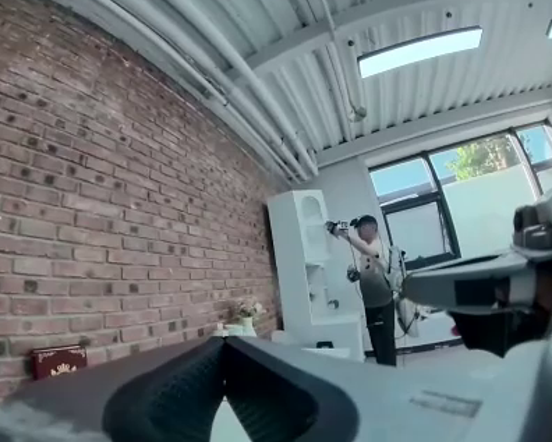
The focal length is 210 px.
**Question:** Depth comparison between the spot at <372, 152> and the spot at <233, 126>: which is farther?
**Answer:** spot at <372, 152>

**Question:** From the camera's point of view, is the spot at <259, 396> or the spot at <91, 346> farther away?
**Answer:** spot at <91, 346>

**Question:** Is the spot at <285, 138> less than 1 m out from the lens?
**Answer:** No

